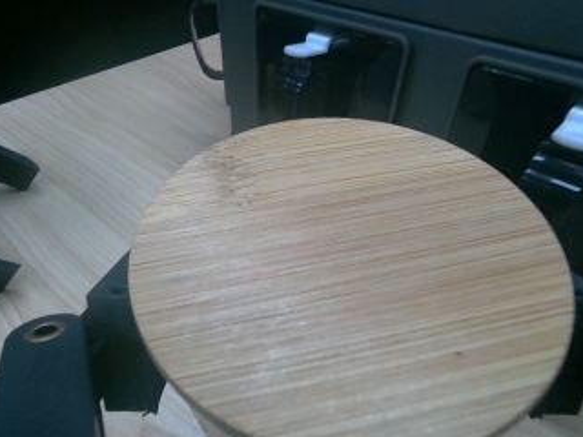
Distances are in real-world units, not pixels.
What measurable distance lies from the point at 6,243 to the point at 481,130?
0.257 metres

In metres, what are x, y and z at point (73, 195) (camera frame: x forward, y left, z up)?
(0.264, 0.146, 0.015)

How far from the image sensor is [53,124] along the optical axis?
334 mm

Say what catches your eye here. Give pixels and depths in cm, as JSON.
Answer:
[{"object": "lid", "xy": [350, 274], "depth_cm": 5.1}]

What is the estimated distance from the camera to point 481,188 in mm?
62

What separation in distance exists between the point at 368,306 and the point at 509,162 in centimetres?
11.9

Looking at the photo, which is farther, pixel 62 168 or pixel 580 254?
pixel 62 168

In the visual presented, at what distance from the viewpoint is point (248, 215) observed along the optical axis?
0.191 ft

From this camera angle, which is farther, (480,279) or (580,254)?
(580,254)

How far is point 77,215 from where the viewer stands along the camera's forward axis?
0.250m

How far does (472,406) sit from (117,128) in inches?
13.66

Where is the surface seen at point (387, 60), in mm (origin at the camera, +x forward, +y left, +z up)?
(155, -38, 62)

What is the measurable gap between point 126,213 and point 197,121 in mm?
123

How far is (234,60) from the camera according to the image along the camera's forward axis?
0.714ft

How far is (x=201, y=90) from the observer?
15.13 inches

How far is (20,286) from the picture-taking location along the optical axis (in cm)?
20.7

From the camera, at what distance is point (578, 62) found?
118mm

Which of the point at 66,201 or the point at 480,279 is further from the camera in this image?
the point at 66,201
